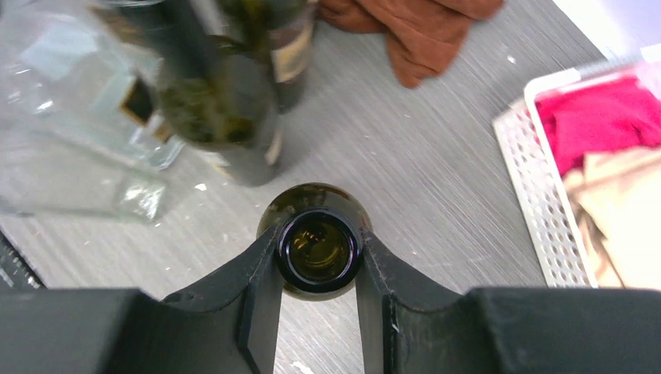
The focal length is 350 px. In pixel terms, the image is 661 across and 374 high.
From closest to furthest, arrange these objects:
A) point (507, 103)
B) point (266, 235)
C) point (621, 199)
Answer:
1. point (266, 235)
2. point (621, 199)
3. point (507, 103)

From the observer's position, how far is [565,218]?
1.138 feet

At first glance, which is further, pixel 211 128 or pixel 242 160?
pixel 242 160

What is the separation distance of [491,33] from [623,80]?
0.158 metres

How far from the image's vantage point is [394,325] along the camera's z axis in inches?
2.60

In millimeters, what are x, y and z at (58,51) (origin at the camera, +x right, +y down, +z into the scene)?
(-159, -79, 198)

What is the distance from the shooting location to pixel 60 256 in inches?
14.44

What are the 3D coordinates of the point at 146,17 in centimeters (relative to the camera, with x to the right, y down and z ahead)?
(-6.4, -5.8, 11.8)

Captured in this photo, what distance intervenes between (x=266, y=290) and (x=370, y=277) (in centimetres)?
3.0

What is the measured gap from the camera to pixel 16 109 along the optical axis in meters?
0.198

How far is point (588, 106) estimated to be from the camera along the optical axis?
14.80 inches

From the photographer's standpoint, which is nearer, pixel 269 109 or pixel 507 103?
pixel 269 109

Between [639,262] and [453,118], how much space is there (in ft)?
0.774

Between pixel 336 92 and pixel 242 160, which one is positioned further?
pixel 336 92

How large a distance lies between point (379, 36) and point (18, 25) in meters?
0.356

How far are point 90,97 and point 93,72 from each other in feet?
0.059

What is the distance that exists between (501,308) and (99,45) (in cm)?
26.4

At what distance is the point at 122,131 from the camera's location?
0.389 meters

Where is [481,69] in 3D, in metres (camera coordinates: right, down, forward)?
(0.193, -0.150, 0.442)

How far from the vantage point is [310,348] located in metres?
0.378

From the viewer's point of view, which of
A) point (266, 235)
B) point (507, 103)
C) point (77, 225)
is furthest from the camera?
point (507, 103)

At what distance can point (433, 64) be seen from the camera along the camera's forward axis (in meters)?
0.410

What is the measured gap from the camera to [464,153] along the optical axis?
1.393ft
